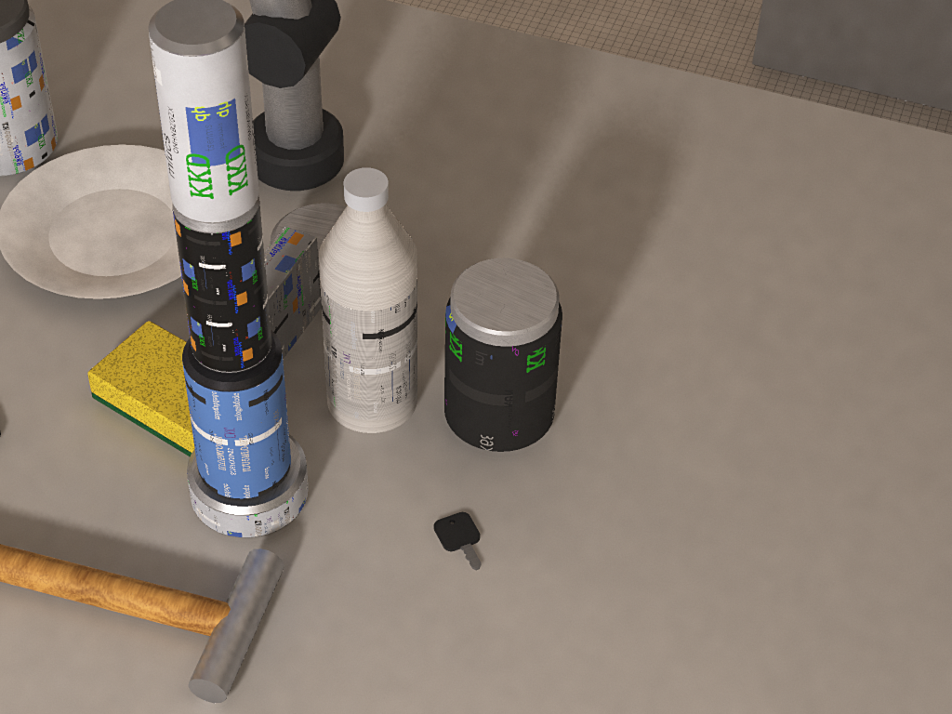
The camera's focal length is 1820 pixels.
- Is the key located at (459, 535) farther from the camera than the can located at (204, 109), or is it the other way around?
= key
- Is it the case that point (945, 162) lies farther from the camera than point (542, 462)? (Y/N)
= Y
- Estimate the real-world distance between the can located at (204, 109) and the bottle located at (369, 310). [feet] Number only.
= 0.9
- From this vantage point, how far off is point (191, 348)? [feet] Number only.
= 4.0
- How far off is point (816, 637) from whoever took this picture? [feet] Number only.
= 4.1
